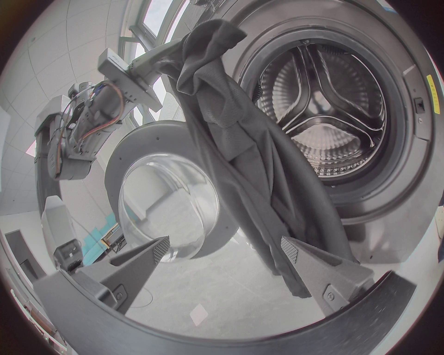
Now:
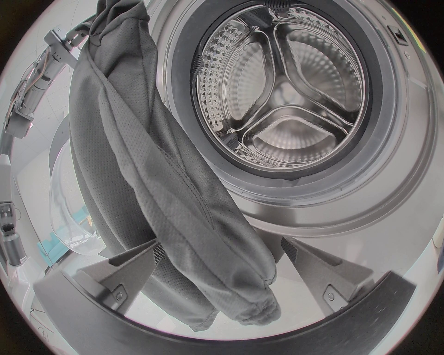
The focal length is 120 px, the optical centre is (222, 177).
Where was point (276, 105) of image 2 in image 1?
[311, 114]
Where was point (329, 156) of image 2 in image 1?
[357, 169]
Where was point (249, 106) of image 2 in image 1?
[285, 113]
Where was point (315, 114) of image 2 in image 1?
[344, 122]
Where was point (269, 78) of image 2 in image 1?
[304, 90]
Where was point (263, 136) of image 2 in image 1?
[299, 139]
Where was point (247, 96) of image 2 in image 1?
[283, 104]
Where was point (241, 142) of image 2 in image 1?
hidden
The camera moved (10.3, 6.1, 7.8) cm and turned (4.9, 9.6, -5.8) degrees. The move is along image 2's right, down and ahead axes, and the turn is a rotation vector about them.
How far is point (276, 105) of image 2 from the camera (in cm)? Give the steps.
In image 1: (311, 114)
Lens distortion: too large to triangulate
Depth by eye: about 32.0 cm
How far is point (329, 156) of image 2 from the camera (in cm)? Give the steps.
In image 1: (357, 169)
Lens distortion: too large to triangulate
Depth by eye: about 14.3 cm
